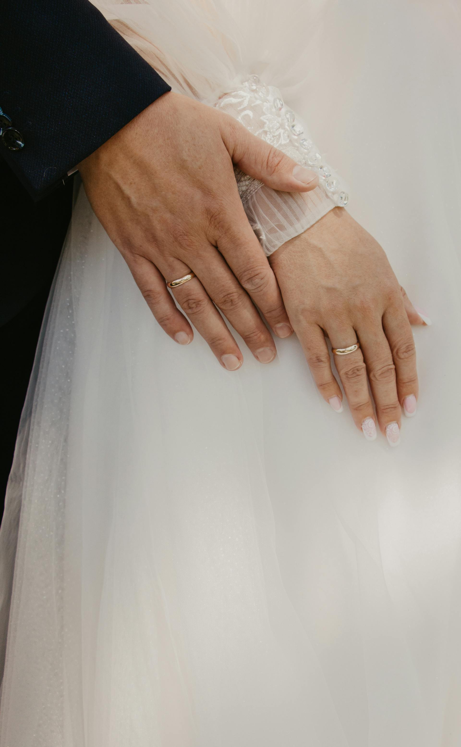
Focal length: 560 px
The z-distance from the camera to the sheer mesh sleeve cuff is 366mm.
The z-distance from the camera to the surface at [294, 156] is 363mm.
The z-distance from the camera to the surface at [62, 534] is 359mm.
The z-distance from the camera to the surface at [239, 305] is 365mm.
The z-distance from the camera to the surface at [142, 523] is 338mm.
